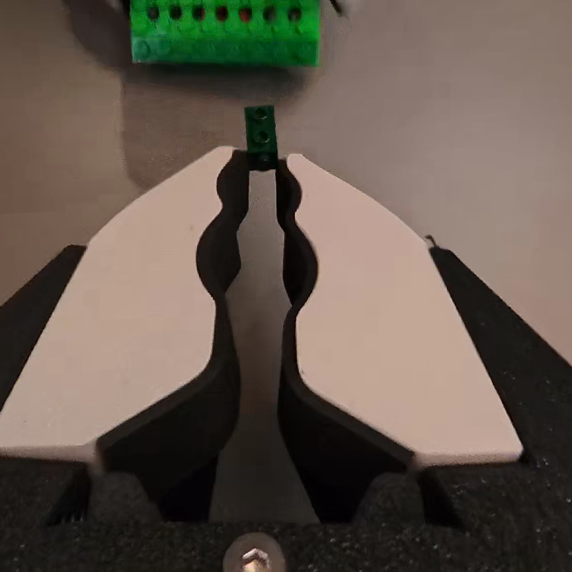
[request] Find the real distance, not the image one, between point <293, 267> and point <182, 366>.
[reply] 3.6 cm
[request] how far apart point <442, 213> and point <209, 491>
[reply] 11.0 cm
[request] What's the length of the vector from point <524, 125> to point <383, 155>?
[reply] 5.4 cm
[request] For point <209, 491> and point <442, 213>, whose distance to the camera is larger?
[reply] point <442, 213>
[request] Is point <182, 366> or is point <383, 155> the farther one from the camera?
[reply] point <383, 155>
[request] Is point <293, 267> farther from the camera than point <524, 125>?
[reply] no
[request] i need the depth for point <414, 67>
[reply] 19.4 cm
